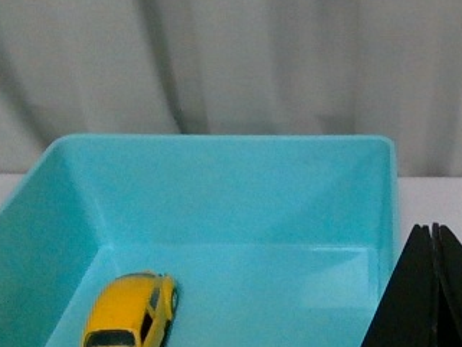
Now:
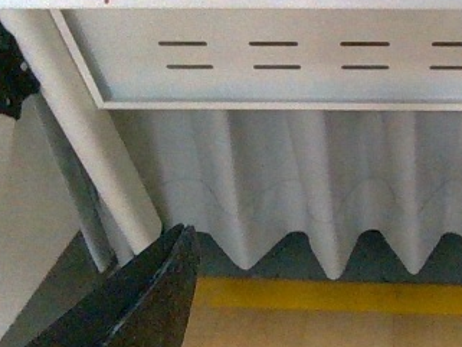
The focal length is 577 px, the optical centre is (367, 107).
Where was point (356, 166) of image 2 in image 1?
hidden
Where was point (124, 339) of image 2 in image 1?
on the gripper
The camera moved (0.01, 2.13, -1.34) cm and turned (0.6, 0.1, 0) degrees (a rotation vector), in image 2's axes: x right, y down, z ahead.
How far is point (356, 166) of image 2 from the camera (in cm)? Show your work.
Match in image 1: hidden, so can't triangulate
Depth by eye ≈ 72.8 cm
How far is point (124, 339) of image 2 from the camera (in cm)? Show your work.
Match in image 1: it moves with the camera, so can't triangulate
Depth by eye ≈ 7.5 cm
